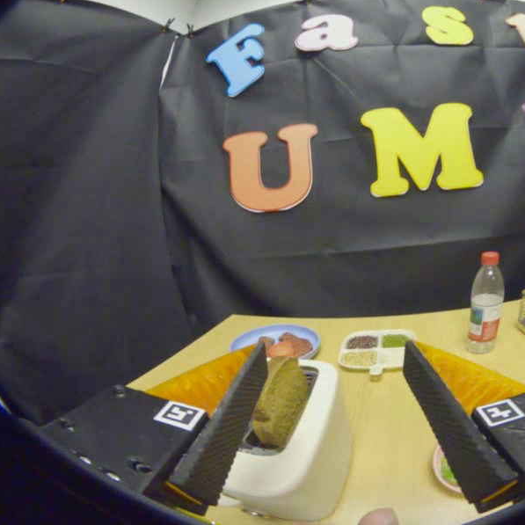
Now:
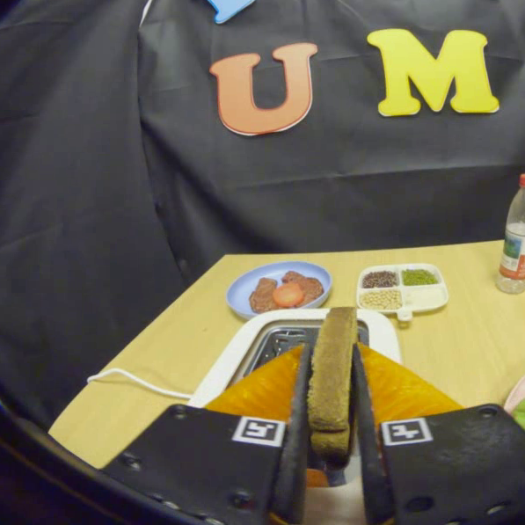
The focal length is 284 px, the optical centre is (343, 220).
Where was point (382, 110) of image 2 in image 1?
[374, 191]
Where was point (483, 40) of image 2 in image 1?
[468, 111]
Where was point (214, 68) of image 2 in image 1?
[226, 144]
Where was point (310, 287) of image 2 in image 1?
[302, 346]
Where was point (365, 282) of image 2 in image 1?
[348, 344]
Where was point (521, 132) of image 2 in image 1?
[504, 203]
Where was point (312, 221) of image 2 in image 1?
[311, 289]
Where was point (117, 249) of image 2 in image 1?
[134, 299]
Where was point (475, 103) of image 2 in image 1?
[460, 179]
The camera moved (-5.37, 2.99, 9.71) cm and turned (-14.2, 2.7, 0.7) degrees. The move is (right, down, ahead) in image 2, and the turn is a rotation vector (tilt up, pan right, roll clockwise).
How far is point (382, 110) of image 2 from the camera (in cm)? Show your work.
Match in image 1: (374, 191)
Lens distortion: too large to triangulate
Depth by eye ≈ 71.1 cm
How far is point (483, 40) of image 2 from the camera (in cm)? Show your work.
Match in image 1: (468, 111)
Lens distortion: too large to triangulate
Depth by eye ≈ 60.5 cm
